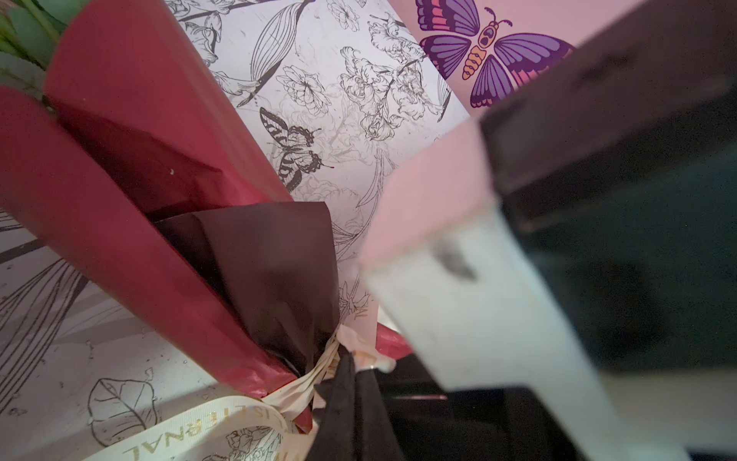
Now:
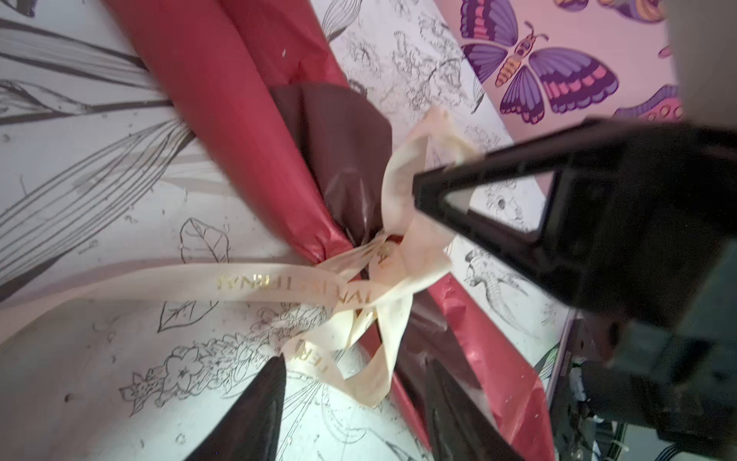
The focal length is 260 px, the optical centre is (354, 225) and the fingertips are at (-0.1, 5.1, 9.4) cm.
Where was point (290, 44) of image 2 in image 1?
[176, 164]
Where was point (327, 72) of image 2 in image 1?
[226, 193]
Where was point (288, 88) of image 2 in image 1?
[184, 216]
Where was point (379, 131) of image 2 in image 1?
[312, 225]
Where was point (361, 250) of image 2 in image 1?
[308, 378]
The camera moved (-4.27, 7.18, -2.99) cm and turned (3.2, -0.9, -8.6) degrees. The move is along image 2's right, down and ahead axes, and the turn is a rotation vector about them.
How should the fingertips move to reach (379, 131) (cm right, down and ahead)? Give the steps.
In image 1: (312, 225)
Lens distortion: small
Without the rotation = (312, 225) rotated by (-3.2, 0.9, 8.6) degrees = (316, 233)
Shift in y = 233 − 131 = 102 px
Pixels from centre = 233 − 225 = 8 px
Depth = (focal length × move down − pixels from centre × move ahead) / shift = (260 × 7.18 − 8 × (-2.99)) / 102 = (1866.8 − (-23.92)) / 102 = 1890.72 / 102 = 18.5 cm
Right of the camera ≈ 1.8 cm
Down from the camera ≈ -6.2 cm
From the fingertips = (right, down, depth) − fingertips = (1.8, -6.2, 18.5) − (-0.1, 5.1, 9.4) = (1.9, -11.3, 9.1) cm
Between the fingers? no
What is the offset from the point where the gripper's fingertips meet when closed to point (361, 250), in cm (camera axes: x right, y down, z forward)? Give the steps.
In image 1: (308, 378)
Lens distortion: small
Without the rotation = (308, 378) rotated by (-3.2, 0.9, 8.6) degrees = (287, 389)
Shift in y = 389 − 250 = 139 px
Pixels from centre = 389 − 225 = 164 px
Depth = (focal length × move down − pixels from centre × move ahead) / shift = (260 × 7.18 − 164 × (-2.99)) / 139 = (1866.8 − (-490.36)) / 139 = 2357.16 / 139 = 17.0 cm
Right of the camera = (x − centre x) × depth / focal length = (361 − 354) × 17.0 / 260 = 0.5 cm
Down from the camera = (y − centre y) × depth / focal length = (250 − 225) × 17.0 / 260 = 1.6 cm
From the fingertips = (right, down, depth) − fingertips = (0.5, 1.6, 17.0) − (-0.1, 5.1, 9.4) = (0.6, -3.5, 7.6) cm
Between the fingers? no
